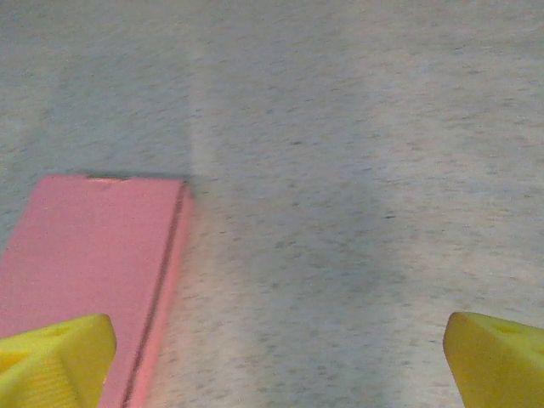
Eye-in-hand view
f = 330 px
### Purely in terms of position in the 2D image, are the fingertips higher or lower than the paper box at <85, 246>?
Lower

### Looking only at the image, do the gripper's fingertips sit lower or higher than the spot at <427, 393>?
Higher

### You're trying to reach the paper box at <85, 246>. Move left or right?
left

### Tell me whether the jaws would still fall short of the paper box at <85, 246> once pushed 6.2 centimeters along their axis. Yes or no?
Yes

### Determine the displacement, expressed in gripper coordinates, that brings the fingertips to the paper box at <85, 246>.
14.1 centimeters left / 6.2 centimeters down / 13.7 centimeters forward

